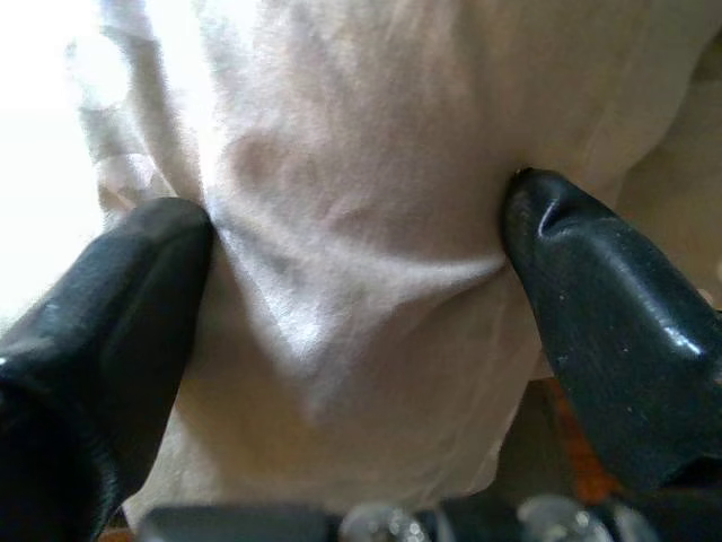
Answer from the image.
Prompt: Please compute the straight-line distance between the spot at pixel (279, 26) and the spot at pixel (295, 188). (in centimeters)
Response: Roughly 2.6 cm.

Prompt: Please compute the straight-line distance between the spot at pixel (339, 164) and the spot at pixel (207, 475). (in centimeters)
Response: Roughly 6.9 cm.

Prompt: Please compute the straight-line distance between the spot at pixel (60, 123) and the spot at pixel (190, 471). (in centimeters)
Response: Roughly 7.3 cm.

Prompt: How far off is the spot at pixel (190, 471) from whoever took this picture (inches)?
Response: Roughly 3.7 in.

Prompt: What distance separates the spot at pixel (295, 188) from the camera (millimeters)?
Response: Roughly 82 mm.

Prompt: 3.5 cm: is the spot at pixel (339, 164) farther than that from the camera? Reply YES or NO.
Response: YES.

